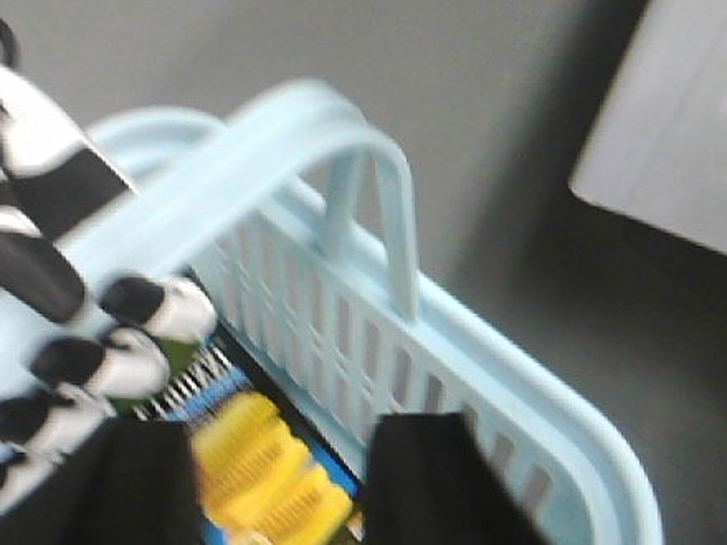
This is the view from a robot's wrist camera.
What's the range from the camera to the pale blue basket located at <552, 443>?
Roughly 0.31 m

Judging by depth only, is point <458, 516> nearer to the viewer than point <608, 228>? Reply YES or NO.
YES

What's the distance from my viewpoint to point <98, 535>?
Roughly 0.09 m

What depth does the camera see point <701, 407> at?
Roughly 1.17 m

